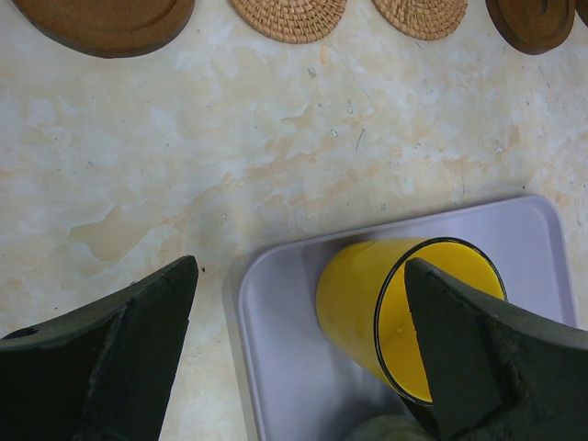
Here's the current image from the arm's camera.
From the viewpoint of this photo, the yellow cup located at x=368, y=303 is 7.1 in away.
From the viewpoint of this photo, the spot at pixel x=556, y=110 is 14.0 in away.
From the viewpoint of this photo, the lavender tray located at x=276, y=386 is 9.4 in away.
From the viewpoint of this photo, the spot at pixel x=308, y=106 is 10.2 in away.
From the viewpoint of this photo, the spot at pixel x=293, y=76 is 10.1 in away.
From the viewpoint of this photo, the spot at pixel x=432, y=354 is 4.7 in away.
